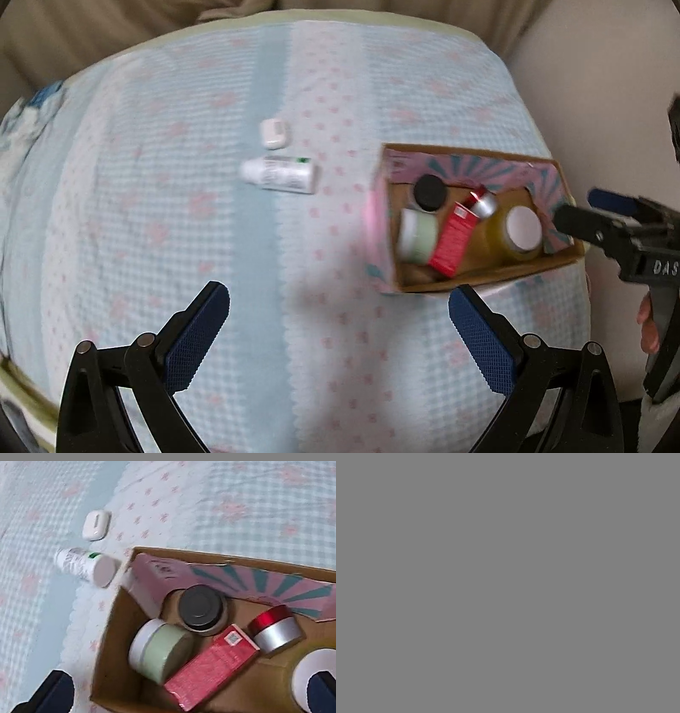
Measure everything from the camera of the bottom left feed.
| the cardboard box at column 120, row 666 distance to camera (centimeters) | 28.8 |
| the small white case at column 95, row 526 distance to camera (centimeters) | 43.7 |
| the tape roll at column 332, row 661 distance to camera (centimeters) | 23.8 |
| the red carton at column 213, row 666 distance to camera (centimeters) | 28.1 |
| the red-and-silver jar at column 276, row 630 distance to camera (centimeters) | 27.5 |
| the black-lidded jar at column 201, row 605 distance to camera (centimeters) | 30.4 |
